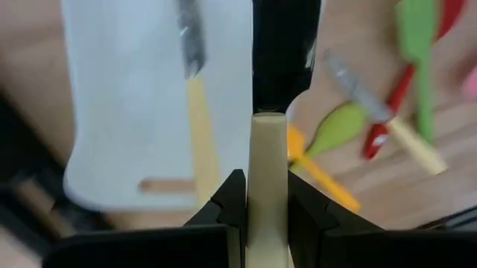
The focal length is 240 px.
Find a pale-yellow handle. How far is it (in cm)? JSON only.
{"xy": [425, 153], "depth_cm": 27.7}
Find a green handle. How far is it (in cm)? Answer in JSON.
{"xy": [422, 90], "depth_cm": 26.6}
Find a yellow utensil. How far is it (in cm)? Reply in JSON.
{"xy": [295, 137], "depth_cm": 24.2}
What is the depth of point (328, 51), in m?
0.221
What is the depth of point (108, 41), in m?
0.182
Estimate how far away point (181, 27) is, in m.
0.187
